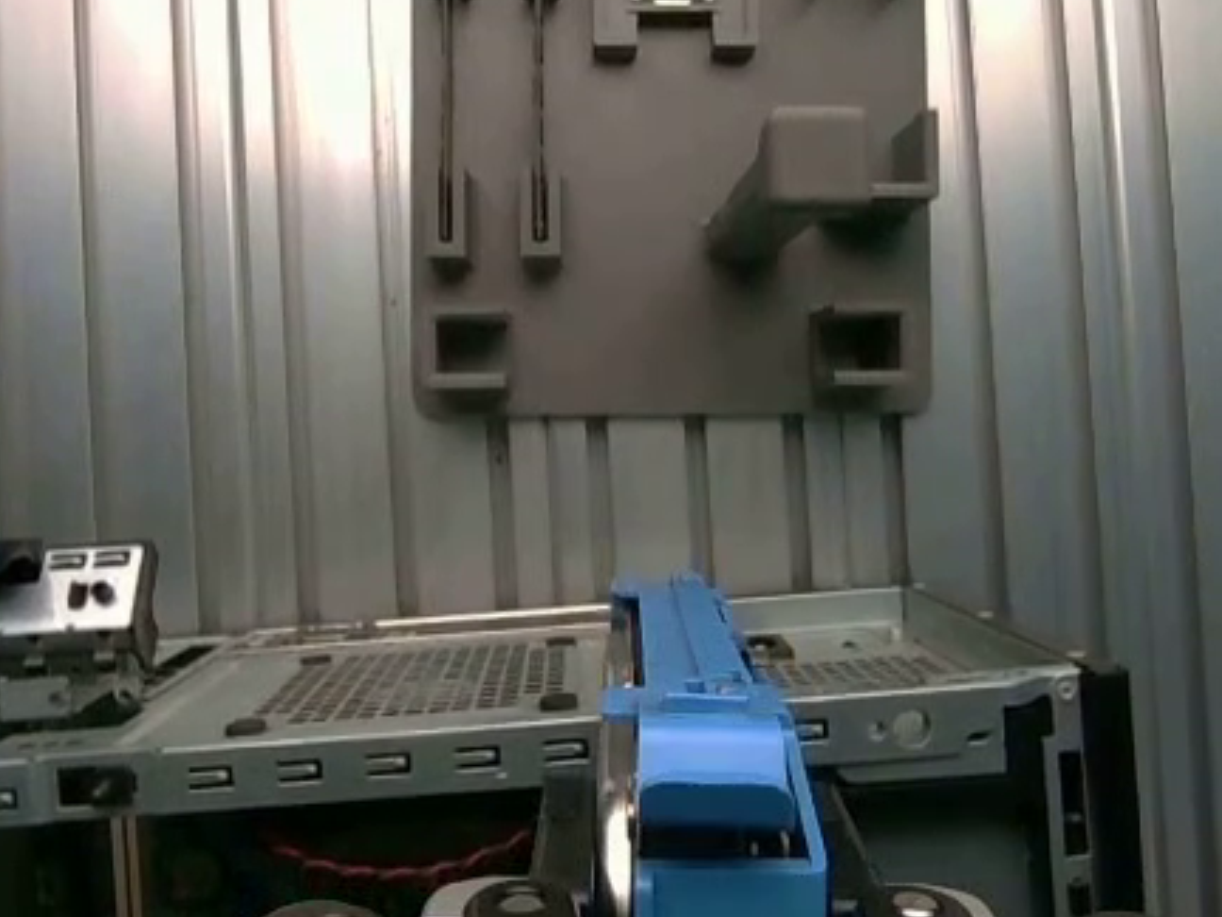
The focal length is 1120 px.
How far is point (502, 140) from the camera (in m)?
0.444
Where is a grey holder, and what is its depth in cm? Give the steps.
Pixel: (674, 131)
Edge pixels: (414, 140), (934, 140)
Size in the image = 934 - 414 = 520 px
Physical size ≈ 19.9 cm
Depth = focal length · physical size / size in the image = 1120 · 19.9 / 520 = 42.9 cm
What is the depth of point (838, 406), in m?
0.446
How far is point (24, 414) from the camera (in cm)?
44.8
